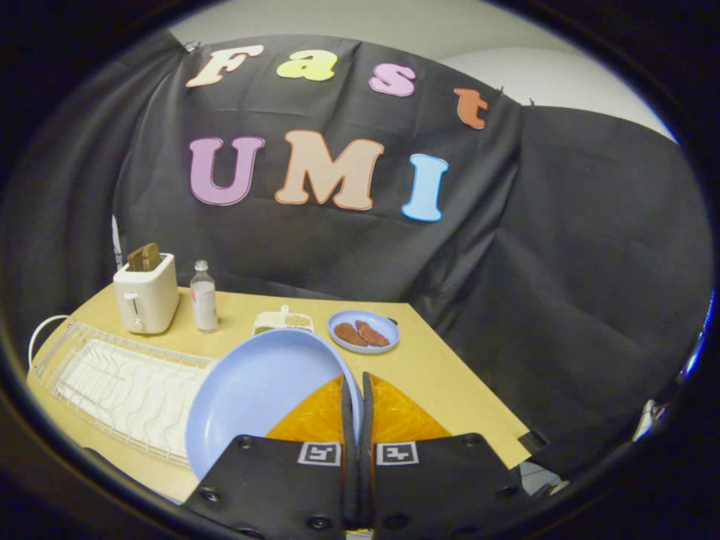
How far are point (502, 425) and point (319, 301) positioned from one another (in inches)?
28.05

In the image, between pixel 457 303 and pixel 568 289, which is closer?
pixel 568 289

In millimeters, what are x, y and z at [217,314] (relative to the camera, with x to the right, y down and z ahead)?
(-414, 145, 619)

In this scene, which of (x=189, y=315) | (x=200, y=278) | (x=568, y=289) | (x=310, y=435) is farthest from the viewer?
(x=568, y=289)

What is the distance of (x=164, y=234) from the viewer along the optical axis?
0.75m

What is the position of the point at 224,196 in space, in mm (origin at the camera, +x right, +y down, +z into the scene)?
(-495, -314, 769)

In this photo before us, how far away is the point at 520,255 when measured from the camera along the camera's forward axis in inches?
36.46

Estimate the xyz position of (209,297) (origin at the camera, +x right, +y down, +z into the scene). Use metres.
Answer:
(-0.359, 0.071, 0.506)

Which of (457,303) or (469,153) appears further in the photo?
(457,303)

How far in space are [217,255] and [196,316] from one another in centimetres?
40.6

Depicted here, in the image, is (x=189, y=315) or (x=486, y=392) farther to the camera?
(x=189, y=315)

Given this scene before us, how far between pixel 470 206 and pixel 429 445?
1.06 metres

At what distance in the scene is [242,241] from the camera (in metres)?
0.84

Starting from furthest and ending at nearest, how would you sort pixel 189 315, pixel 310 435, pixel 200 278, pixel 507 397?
1. pixel 507 397
2. pixel 189 315
3. pixel 200 278
4. pixel 310 435

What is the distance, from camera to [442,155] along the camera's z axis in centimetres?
88.6

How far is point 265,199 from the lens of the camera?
2.644ft

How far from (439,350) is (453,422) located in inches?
11.64

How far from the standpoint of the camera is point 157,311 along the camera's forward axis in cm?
44.1

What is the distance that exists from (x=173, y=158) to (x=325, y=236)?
0.75 m

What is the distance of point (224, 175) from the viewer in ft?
2.43

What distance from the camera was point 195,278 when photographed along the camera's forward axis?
489mm

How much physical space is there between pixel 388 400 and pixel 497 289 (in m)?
1.10

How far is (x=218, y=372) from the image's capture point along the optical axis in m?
0.20
